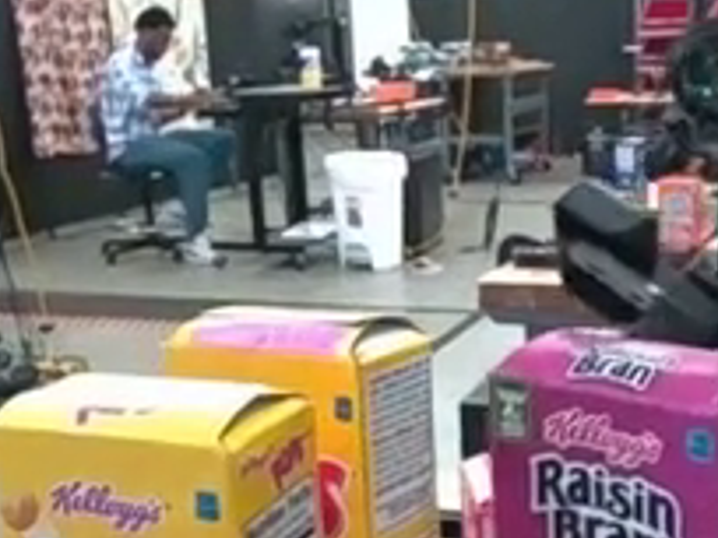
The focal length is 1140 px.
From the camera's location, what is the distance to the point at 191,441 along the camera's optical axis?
0.900 feet

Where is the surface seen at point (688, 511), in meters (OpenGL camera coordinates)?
(0.086, -0.063, -0.286)

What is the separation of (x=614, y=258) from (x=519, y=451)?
13.7cm

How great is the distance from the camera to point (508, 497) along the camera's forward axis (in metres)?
0.312

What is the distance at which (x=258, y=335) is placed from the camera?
0.354 metres

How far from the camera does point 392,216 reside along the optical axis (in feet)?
18.415

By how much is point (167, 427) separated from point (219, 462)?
0.018 meters

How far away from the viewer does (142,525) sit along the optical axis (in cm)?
28.3

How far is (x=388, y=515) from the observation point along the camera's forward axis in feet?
1.130

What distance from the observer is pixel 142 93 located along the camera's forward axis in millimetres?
5498

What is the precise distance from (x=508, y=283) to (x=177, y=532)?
1654 millimetres

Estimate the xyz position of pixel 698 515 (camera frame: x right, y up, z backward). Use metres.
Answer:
(0.088, -0.064, -0.284)

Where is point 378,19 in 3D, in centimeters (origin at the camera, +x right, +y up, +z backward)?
(11.4, 117.8, -566.1)

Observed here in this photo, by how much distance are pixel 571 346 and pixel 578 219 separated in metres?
0.121

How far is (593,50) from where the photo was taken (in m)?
5.452

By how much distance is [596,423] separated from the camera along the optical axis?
0.965 feet
